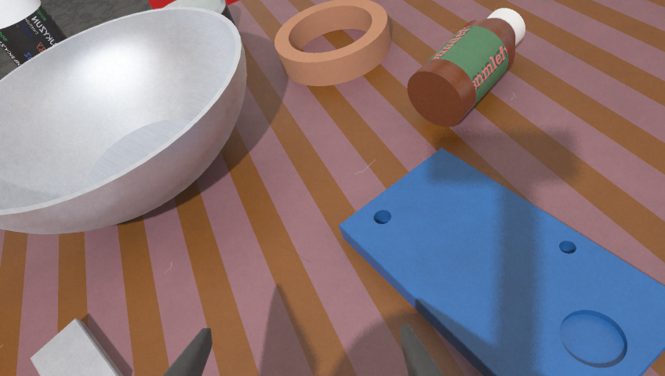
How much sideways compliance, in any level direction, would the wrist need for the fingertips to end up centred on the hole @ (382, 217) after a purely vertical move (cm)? 9
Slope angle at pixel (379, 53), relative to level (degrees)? 90
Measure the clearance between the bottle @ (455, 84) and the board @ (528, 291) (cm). 3
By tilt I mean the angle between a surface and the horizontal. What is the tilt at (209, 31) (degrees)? 74
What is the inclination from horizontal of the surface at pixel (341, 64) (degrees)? 90
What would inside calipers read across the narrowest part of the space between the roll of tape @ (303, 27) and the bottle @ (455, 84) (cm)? 6
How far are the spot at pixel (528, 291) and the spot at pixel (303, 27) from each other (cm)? 32
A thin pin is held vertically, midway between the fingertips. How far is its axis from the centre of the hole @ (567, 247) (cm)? 13
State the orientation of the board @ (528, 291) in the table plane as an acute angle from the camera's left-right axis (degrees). 54
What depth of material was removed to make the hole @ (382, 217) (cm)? 1
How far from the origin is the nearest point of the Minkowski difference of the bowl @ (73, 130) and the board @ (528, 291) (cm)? 9
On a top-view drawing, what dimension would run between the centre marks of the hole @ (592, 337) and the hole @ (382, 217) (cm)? 12
